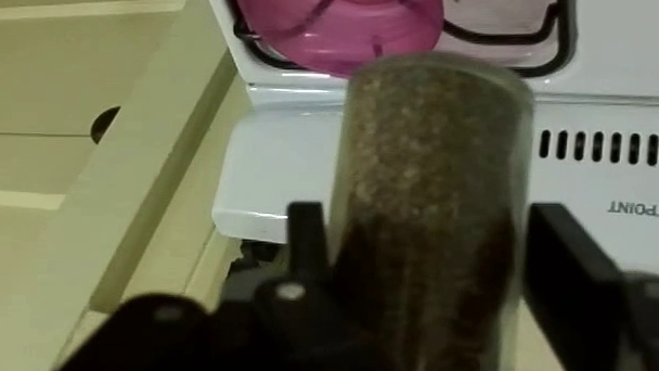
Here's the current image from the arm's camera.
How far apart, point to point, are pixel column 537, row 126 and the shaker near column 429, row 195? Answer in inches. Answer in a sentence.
The 3D distance between pixel column 537, row 126 and the shaker near column 429, row 195 comes to 16.7 in.

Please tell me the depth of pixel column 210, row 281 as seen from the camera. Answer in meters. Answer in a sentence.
The z-distance from the camera to pixel column 210, row 281 is 0.645 m.

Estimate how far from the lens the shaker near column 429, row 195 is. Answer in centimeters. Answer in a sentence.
The shaker near column 429, row 195 is at a depth of 15.2 cm.

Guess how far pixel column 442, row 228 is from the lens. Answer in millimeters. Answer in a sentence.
Along the camera's viewing axis, pixel column 442, row 228 is 151 mm out.

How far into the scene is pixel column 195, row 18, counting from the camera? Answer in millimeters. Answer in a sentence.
Pixel column 195, row 18 sits 865 mm from the camera.

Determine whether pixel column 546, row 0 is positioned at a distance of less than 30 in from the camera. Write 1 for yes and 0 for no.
1

